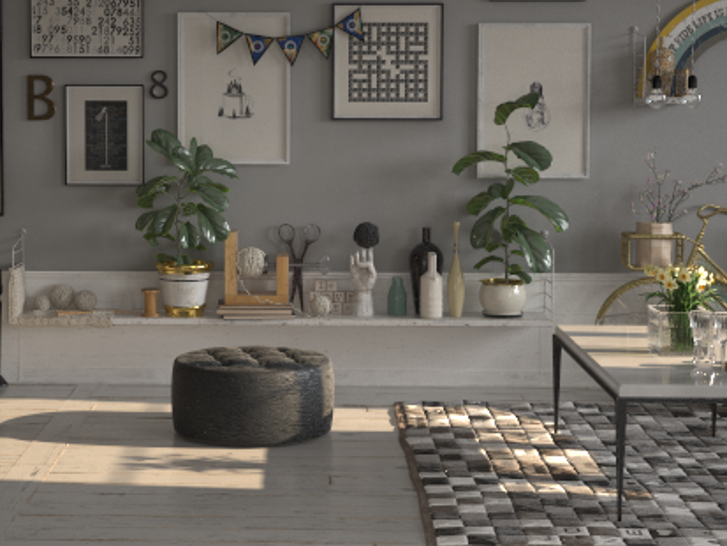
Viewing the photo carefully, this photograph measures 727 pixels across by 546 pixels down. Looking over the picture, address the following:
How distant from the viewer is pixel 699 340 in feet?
18.9

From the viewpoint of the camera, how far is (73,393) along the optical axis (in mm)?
7909

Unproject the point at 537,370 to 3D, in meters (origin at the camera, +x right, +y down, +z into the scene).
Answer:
(0.91, 0.51, 8.30)

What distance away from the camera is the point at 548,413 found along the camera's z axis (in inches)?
295

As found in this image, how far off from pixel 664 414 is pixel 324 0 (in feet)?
8.82

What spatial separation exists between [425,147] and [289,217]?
80cm

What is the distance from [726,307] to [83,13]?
11.9 ft

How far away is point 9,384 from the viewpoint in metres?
8.13

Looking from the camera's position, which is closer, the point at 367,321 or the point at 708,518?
the point at 708,518

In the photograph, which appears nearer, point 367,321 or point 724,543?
point 724,543

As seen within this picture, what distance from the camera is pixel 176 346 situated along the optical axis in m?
8.22

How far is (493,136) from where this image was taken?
813cm

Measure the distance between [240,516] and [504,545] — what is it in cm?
99

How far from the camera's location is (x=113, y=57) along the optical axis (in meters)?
8.01

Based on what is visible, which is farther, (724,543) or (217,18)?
(217,18)

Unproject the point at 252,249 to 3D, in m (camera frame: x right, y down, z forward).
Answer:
(-0.57, -0.12, 7.94)

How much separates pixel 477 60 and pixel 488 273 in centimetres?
111

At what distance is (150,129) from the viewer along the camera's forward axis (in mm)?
8084

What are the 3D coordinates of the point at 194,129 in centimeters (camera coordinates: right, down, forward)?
(-88, -75, 807)

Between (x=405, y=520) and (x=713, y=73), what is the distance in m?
3.56

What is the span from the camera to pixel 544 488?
6.04 m
